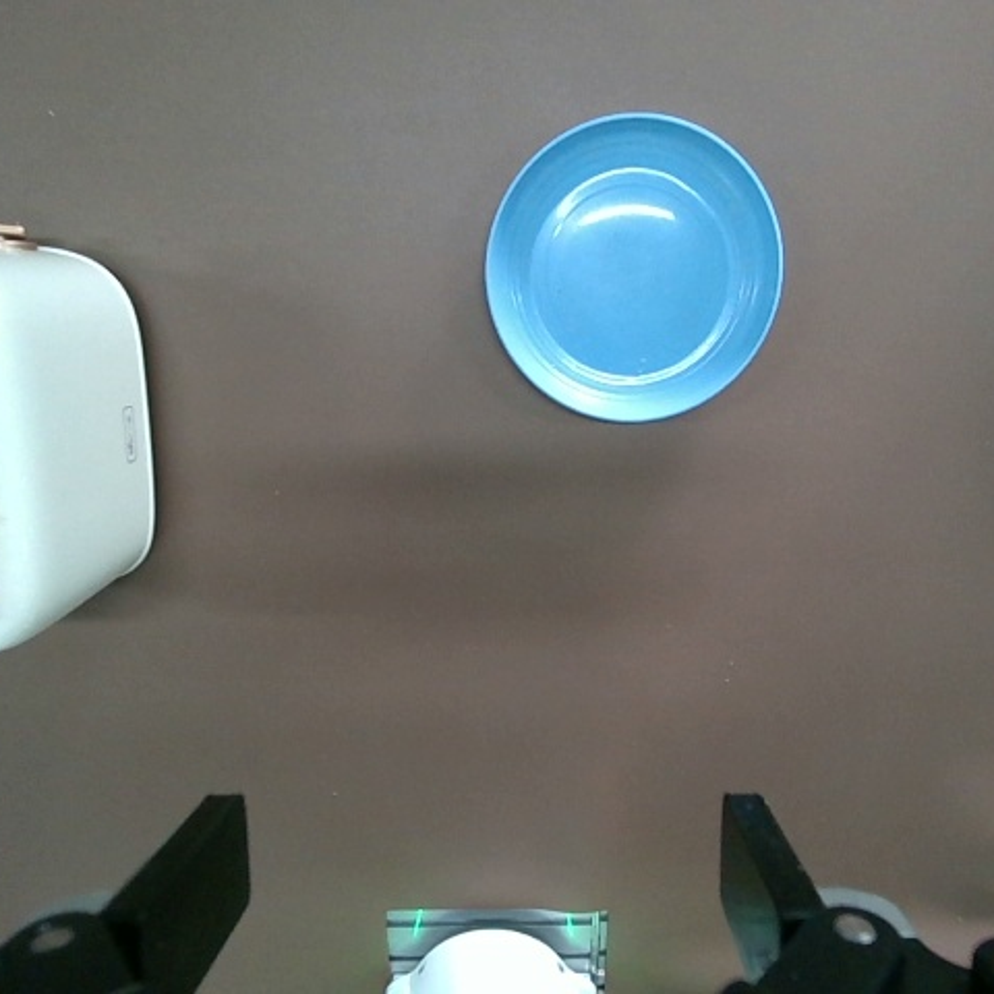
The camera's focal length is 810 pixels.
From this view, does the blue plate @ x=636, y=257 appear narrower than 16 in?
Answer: yes
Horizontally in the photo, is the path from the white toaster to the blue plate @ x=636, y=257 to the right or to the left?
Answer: right
